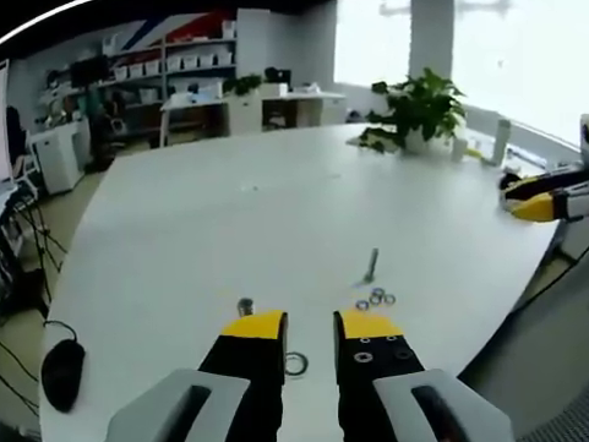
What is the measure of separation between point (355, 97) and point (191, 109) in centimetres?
283.3

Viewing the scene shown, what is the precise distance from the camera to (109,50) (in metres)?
3.227

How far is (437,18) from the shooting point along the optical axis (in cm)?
174.7

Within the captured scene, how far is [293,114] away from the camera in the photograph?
12.178 feet

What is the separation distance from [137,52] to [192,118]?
1.961m

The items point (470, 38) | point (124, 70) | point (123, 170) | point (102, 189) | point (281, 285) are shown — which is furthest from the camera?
point (124, 70)

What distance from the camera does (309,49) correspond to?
419.5cm

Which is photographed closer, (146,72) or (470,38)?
(470,38)

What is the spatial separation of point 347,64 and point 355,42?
15.94 inches

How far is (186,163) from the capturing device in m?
0.838

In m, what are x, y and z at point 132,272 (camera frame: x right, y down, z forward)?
(-0.281, 0.095, 0.382)

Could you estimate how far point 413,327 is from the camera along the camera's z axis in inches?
11.88

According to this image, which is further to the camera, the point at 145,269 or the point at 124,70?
the point at 124,70

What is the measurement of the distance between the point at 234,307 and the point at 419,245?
347 mm

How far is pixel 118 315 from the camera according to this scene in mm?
302

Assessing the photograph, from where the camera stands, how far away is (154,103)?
13.274 ft

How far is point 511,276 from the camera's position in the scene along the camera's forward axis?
13.86 inches

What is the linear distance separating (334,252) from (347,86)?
3885 millimetres

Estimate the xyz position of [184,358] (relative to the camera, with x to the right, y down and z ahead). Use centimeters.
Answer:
(-13.5, 17.1, 26.6)

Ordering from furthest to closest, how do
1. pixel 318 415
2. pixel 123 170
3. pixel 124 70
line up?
pixel 124 70, pixel 123 170, pixel 318 415

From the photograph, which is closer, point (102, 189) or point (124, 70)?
point (102, 189)

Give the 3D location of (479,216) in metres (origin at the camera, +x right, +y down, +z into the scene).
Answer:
(0.469, -0.001, 0.539)

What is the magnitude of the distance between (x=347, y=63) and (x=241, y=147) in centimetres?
344.0
